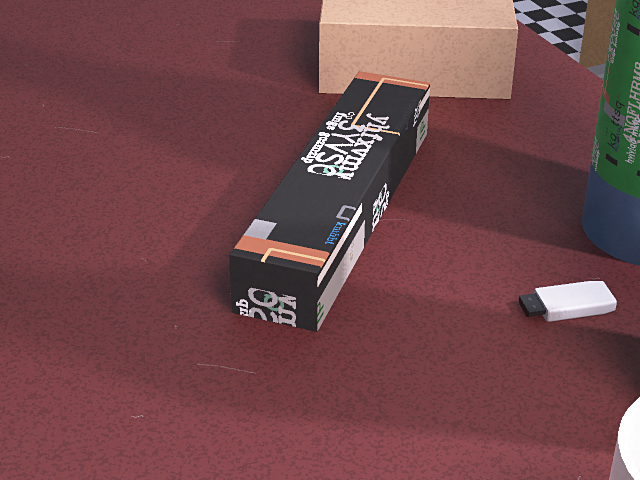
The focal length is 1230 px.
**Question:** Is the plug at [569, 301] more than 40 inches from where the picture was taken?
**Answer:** no

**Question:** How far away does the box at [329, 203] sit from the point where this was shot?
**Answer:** Somewhere near 24.6 inches.

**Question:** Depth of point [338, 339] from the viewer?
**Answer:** 23.3 inches.

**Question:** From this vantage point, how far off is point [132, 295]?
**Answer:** Its depth is about 24.4 inches.

